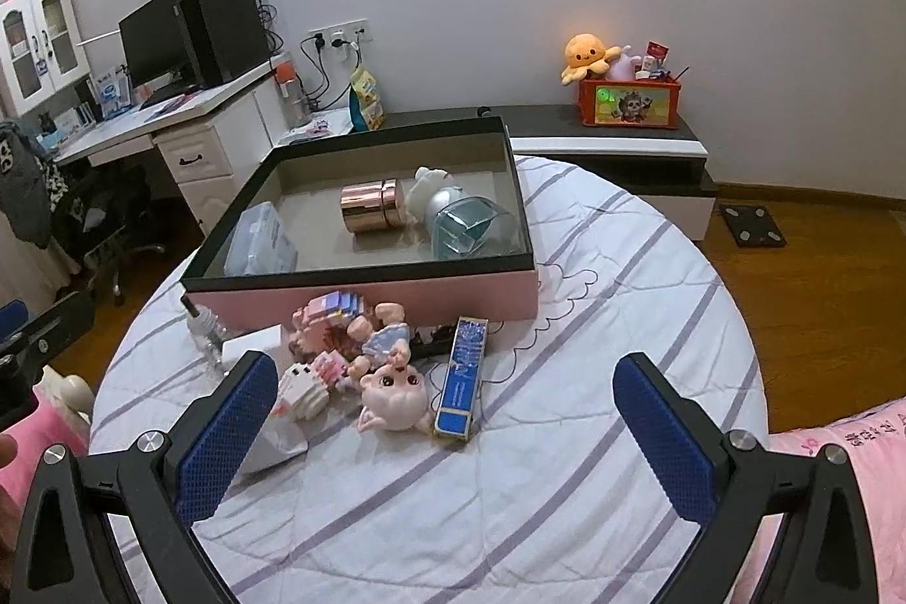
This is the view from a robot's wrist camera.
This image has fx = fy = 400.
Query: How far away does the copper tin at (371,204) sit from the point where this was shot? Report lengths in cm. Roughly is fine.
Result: 35 cm.
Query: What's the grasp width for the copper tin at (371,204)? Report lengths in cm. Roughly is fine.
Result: 6 cm.
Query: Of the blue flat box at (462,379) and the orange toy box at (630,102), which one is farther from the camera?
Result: The orange toy box.
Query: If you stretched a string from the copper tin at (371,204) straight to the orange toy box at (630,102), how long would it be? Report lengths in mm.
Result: 1075 mm.
